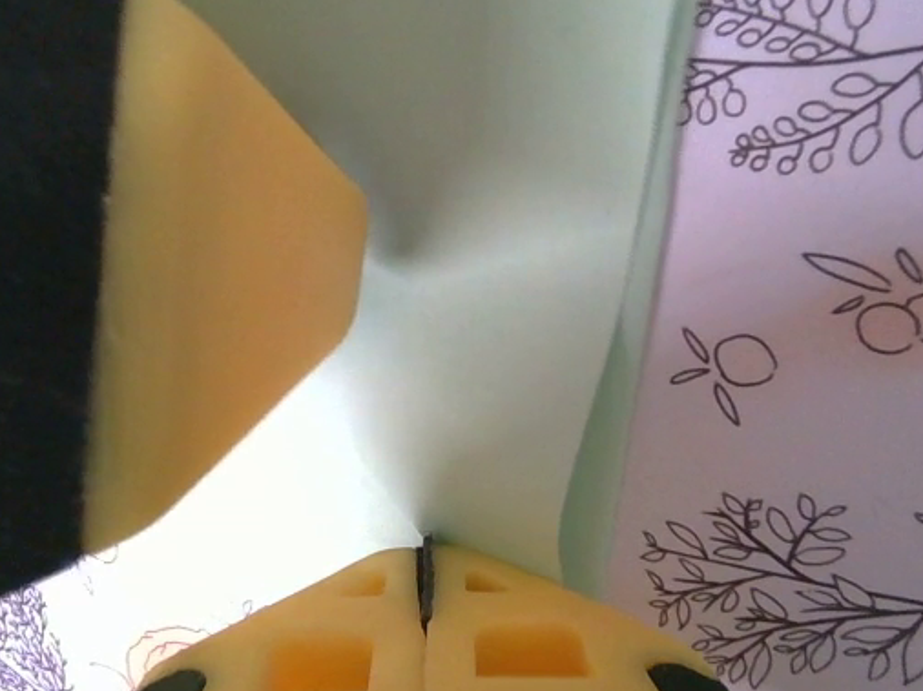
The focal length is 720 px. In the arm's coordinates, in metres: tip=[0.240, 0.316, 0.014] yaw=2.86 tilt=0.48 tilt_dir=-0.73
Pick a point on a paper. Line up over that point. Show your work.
Paper: at (477, 72)
Going straight down, the gripper lands at: (433, 572)
Error right in the picture ≈ 0.007 m
Error up in the picture ≈ 0.063 m
Picture right, in the arm's axes = (cos(yaw), sin(yaw)) = (cos(2.86), sin(2.86)) = (-0.961, 0.278)
Picture up, in the arm's axes = (-sin(yaw), cos(yaw)) = (-0.278, -0.961)
Move = error right × picture right + error up × picture up = 0.007 × (-0.961, 0.278) + 0.063 × (-0.278, -0.961) = (-0.024, -0.059) m
Target = tip + move = (0.240, 0.316) + (-0.024, -0.059) = (0.216, 0.257) m
Distance to move = √((-0.024)² + (-0.059)²) = 0.064 m
Lined up already (within 0.02 m)? 0.064 ≥ 0.02, so no
